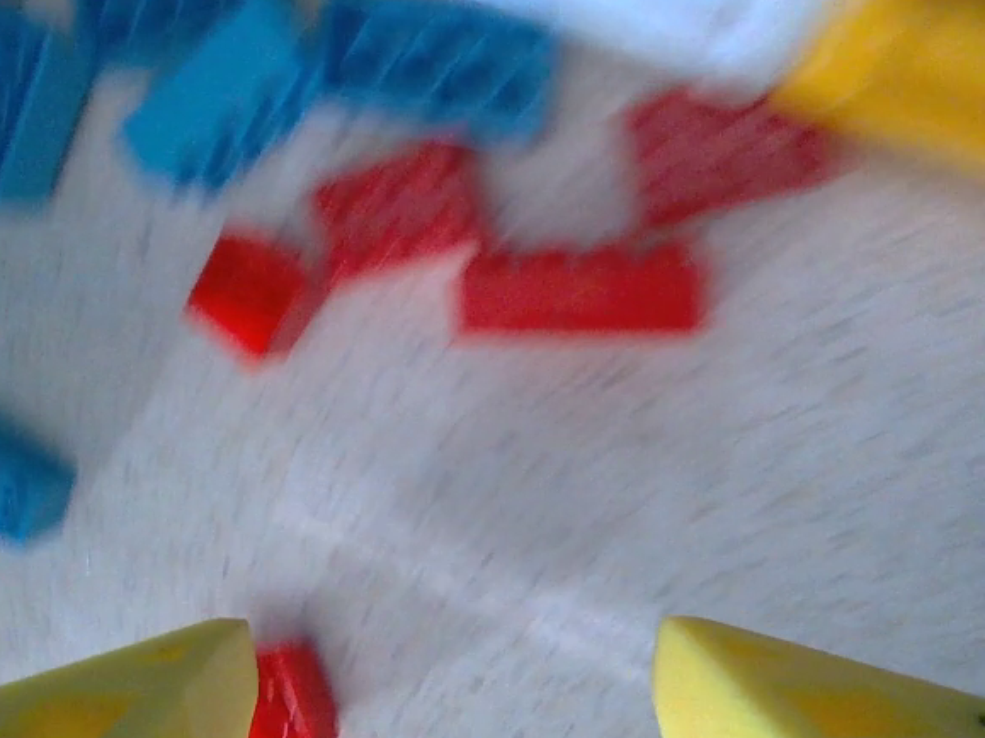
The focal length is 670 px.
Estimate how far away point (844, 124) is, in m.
0.151
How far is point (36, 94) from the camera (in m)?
0.209
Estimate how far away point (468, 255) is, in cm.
20.3
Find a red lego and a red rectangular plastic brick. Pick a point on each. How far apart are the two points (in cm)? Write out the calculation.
Red lego: pixel (404, 210), depth ≈ 18.6 cm
Red rectangular plastic brick: pixel (254, 293), depth ≈ 20.3 cm
Difference in the image plane ≈ 5.1 cm
Depth difference = 20.3 - 18.6 = 1.7 cm
Distance = √(difference in the image plane² + depth difference²) = √(5.1² + 1.7²) = 5.4 cm
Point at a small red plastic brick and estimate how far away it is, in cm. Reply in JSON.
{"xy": [295, 723], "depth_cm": 23.3}
